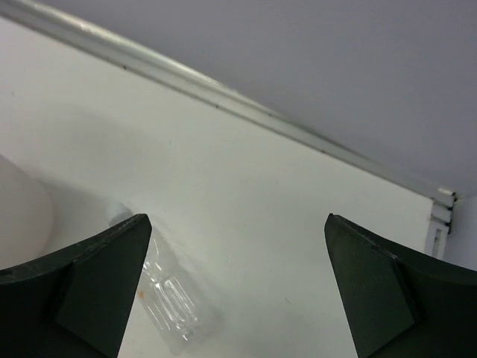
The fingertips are 29 centimetres off the work surface.
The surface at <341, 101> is 8 centimetres above the work surface.
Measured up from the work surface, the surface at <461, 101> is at 17 centimetres.
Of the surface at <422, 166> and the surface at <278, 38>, the surface at <278, 38> is higher.
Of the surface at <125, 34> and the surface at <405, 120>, the surface at <125, 34> is lower.
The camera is 43 centimetres above the work surface.
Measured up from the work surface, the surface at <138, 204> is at 0 centimetres.
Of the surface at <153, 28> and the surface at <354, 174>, the surface at <354, 174> is lower.
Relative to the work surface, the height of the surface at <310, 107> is 4 centimetres.
